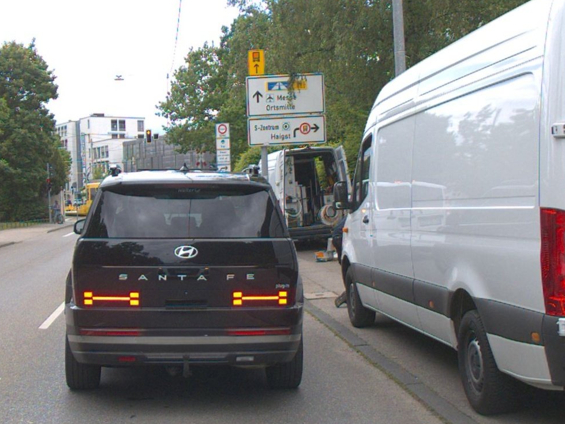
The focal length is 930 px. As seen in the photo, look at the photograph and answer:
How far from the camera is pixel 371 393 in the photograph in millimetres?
7461

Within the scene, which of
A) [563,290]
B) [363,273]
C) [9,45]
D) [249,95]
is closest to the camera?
[563,290]

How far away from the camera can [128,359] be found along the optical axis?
21.7ft

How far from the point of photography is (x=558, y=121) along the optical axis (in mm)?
5340

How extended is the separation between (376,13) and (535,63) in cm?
1554

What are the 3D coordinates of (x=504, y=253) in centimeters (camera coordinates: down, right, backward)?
(25, 140, -607)

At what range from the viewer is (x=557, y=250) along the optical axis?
212 inches

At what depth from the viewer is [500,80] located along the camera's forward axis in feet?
20.5

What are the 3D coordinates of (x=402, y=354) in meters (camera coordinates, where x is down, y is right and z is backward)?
(1.28, 1.12, -8.92)

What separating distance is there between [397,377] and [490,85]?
2.75 metres

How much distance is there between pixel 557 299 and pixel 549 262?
201 mm

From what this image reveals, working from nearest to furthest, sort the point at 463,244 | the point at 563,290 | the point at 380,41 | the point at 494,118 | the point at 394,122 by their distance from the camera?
the point at 563,290, the point at 494,118, the point at 463,244, the point at 394,122, the point at 380,41

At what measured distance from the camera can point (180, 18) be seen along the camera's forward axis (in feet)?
83.4

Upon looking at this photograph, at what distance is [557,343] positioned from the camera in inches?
214

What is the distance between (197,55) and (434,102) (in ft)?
186

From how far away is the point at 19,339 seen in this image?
9.88 meters

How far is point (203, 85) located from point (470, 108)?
56929mm

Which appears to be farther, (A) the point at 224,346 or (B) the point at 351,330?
(B) the point at 351,330

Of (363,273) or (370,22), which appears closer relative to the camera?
(363,273)

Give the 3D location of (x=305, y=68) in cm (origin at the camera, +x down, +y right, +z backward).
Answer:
(-382, 63, -2612)

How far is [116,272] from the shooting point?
258 inches

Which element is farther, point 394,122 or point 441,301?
point 394,122

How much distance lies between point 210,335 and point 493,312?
6.40 ft
